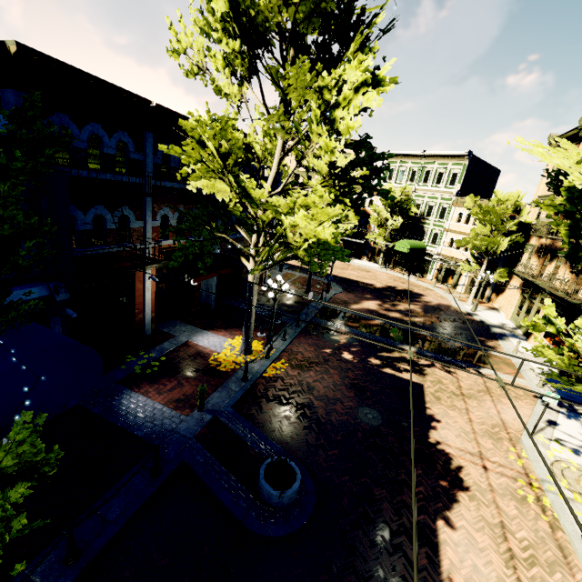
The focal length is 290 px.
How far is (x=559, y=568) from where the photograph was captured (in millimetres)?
6844

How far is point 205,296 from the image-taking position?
16.9m

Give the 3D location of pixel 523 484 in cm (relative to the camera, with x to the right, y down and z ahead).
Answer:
(716, 596, 897)

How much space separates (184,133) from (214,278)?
7274 millimetres

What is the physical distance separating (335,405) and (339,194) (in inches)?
302

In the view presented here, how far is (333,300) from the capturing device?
2261 centimetres

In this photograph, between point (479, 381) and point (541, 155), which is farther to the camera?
point (479, 381)

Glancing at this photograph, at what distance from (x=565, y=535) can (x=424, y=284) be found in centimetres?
2732

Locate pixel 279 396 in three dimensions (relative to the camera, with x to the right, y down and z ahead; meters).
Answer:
(-0.43, 3.98, 11.04)

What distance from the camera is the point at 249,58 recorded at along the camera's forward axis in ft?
28.8

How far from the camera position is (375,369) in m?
14.0

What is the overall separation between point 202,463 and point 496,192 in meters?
28.9

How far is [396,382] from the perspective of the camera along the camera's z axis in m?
13.2

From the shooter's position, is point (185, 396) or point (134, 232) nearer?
point (185, 396)

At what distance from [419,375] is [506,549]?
7481mm

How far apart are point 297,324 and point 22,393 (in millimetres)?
13012

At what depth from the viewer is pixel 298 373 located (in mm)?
12648

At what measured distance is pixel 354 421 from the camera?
1038 cm

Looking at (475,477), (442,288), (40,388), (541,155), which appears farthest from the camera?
(442,288)

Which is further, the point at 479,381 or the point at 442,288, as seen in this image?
the point at 442,288

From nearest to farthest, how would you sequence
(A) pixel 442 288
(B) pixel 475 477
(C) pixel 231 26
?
(C) pixel 231 26, (B) pixel 475 477, (A) pixel 442 288

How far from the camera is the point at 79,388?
5.35m

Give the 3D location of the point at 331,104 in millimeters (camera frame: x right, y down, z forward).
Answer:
(1084, -5005, 7793)
